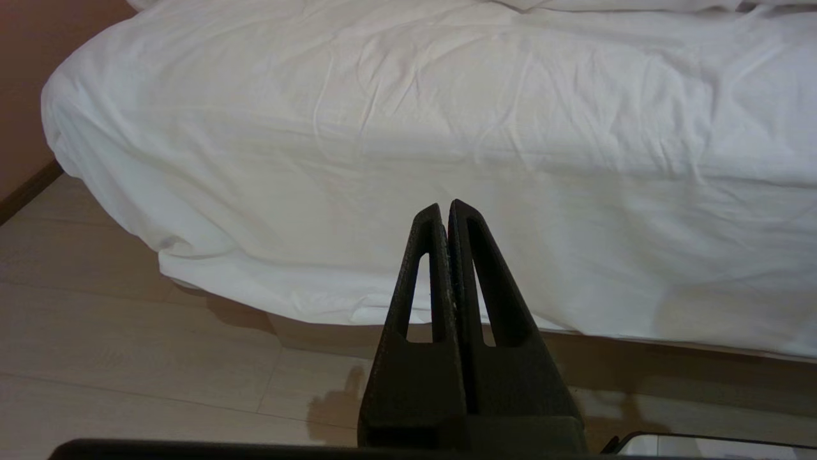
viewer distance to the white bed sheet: 36.3 centimeters
